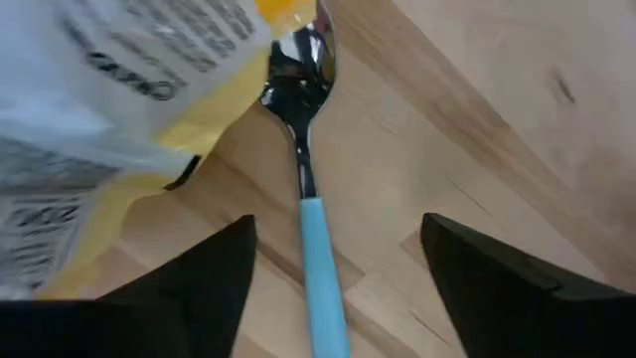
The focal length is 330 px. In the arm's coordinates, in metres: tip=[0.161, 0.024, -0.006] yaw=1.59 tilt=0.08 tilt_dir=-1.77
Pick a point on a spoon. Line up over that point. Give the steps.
Spoon: at (299, 85)
Spot straight below the gripper: (348, 219)
Gap right in the picture ≈ -0.017 m
Gap up in the picture ≈ 0.047 m
Picture right, in the arm's axes = (cos(yaw), sin(yaw)) = (cos(1.59), sin(1.59)) = (-0.019, 1.000)
Picture up, in the arm's axes = (-sin(yaw), cos(yaw)) = (-1.000, -0.019)
Move = gap right · picture right + gap up · picture up = -0.017 · (-0.019, 1.000) + 0.047 · (-1.000, -0.019) = (-0.047, -0.018) m
New position = tip + move = (0.161, 0.024) + (-0.047, -0.018) = (0.114, 0.006) m
Length of the move = √((-0.047)² + (-0.018)²) = 0.050 m
Lined up already (within 0.02 m)? 0.050 ≥ 0.02, so no
